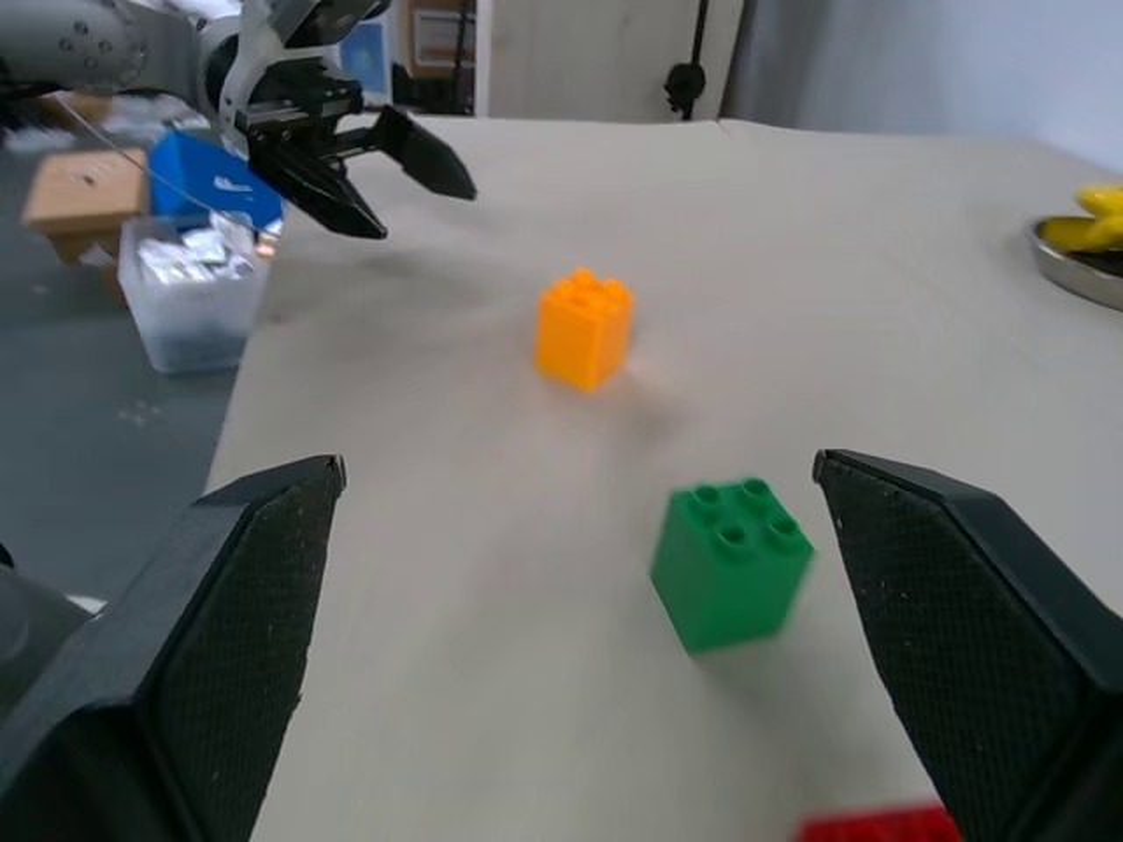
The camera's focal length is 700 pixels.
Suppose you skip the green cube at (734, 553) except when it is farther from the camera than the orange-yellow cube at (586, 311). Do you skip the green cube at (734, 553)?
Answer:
yes
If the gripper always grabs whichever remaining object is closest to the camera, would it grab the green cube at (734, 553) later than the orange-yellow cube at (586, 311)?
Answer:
no
